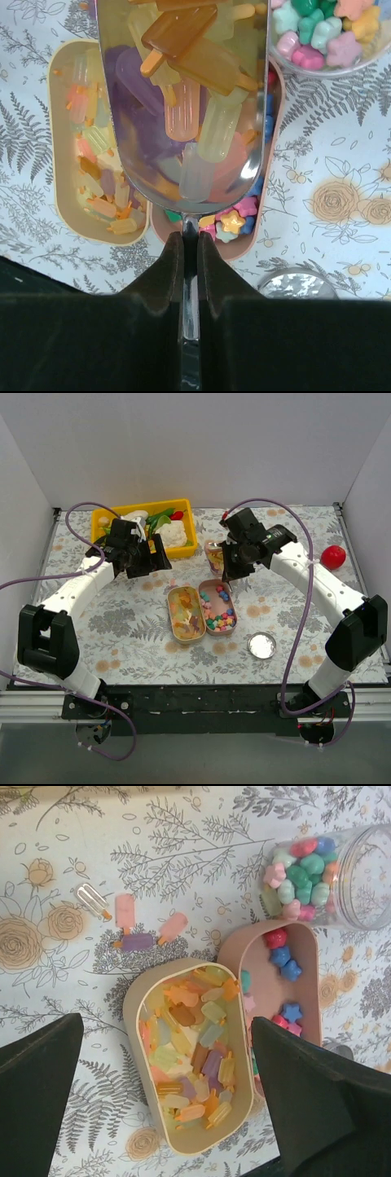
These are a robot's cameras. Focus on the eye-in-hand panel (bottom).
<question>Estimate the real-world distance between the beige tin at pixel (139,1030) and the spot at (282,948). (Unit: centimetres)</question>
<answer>~17.8 centimetres</answer>
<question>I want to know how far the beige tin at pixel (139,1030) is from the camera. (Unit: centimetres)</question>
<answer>~26.5 centimetres</answer>
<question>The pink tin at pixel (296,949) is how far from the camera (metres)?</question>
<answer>~0.346 metres</answer>
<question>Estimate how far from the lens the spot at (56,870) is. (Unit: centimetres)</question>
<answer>~22.9 centimetres</answer>
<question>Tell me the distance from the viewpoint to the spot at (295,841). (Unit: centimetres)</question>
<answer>~31.5 centimetres</answer>
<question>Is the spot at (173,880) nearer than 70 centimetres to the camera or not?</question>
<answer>yes</answer>
